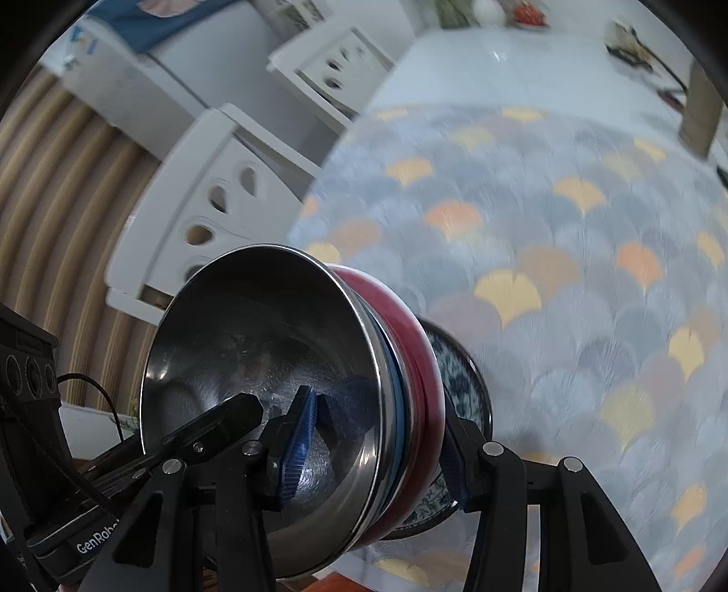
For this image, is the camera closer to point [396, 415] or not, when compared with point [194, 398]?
yep

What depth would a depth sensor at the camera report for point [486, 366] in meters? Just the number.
0.196

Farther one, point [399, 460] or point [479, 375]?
point [479, 375]

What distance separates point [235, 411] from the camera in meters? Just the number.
0.112

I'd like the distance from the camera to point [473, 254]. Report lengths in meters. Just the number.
0.225

